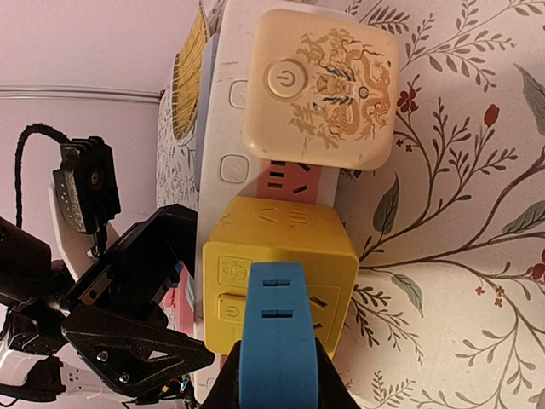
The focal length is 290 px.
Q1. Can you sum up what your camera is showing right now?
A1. A power strip with a cream adapter and a yellow cube-shaped adapter on it lies on a cloth with a leafy floral print, with a blue-tipped gripper finger in front and a black robotic gripper to the left.

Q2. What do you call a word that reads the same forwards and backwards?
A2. It's called a palindrome.

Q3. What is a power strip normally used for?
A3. It lets several electrical devices be plugged in from one wall outlet.

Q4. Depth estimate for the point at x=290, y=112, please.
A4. 9.4 centimeters

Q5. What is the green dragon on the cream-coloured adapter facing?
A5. The dragon isn't green; it's golden-brown.

